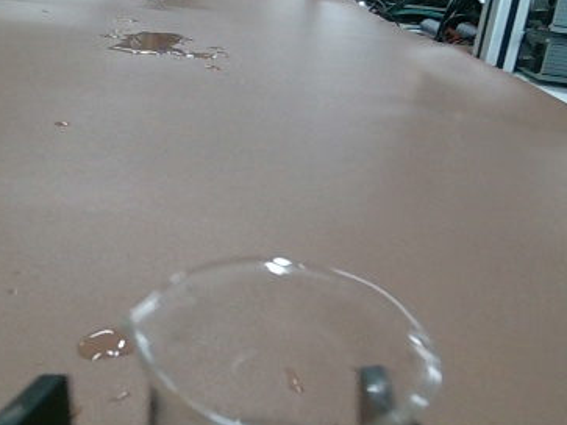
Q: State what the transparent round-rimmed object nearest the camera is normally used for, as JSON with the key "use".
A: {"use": "holding liquid"}
Q: What depth does the camera see pixel x=556, y=307 at? Use meters. Roughly is fine. Format: JSON
A: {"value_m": 0.25}
Q: How far from the camera would you say pixel x=130, y=183 is? Use meters. Roughly is fine. Format: JSON
A: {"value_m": 0.30}
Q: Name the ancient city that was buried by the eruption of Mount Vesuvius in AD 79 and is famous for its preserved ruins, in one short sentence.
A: The city was Pompeii.
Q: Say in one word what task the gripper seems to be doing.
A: Grasping
Q: Looking from the camera, how much further away is pixel x=372, y=19 than pixel x=453, y=314? Use meters. Roughly is fine. Format: JSON
A: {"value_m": 0.93}
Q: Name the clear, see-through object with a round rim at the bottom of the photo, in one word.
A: Glass
Q: I'd like the distance from the camera to the cup located at x=277, y=388. Use meters. Roughly is fine. Format: JSON
A: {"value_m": 0.18}
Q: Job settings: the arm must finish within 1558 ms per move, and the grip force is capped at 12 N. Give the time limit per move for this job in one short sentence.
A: The time limit per move is 1558 ms.
